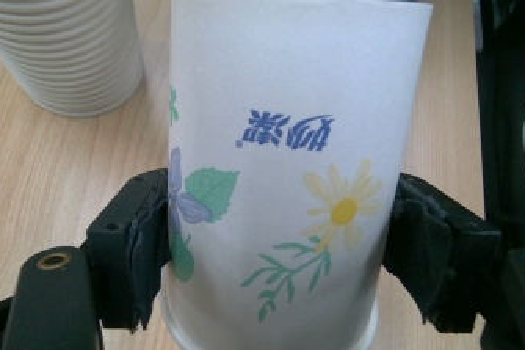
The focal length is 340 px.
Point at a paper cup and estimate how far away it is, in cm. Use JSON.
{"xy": [295, 71], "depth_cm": 6.0}
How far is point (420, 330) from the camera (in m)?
0.19
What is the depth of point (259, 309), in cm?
7.7
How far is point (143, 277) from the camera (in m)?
0.08
